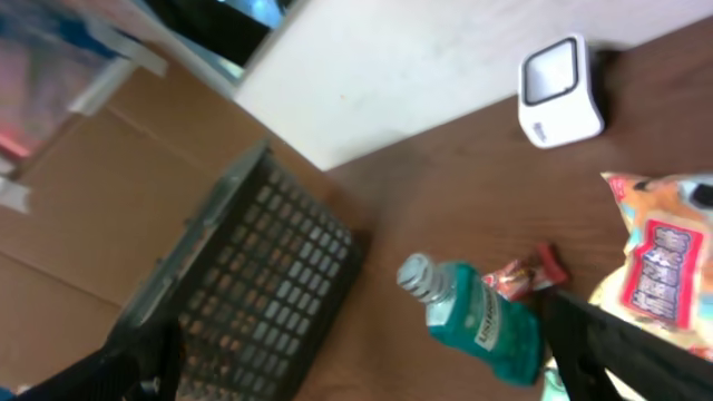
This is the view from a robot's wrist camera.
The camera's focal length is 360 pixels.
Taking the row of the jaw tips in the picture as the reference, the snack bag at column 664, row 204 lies above it.
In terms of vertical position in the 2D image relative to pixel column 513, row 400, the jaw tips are further up.
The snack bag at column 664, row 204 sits 0.310 m from the gripper's fingertips.
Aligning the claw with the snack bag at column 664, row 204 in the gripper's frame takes 0.244 m to the right and 0.050 m down.
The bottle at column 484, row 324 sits 0.250 m from the gripper's fingertips.
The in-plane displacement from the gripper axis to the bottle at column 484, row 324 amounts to 0.110 m to the right and 0.154 m down.
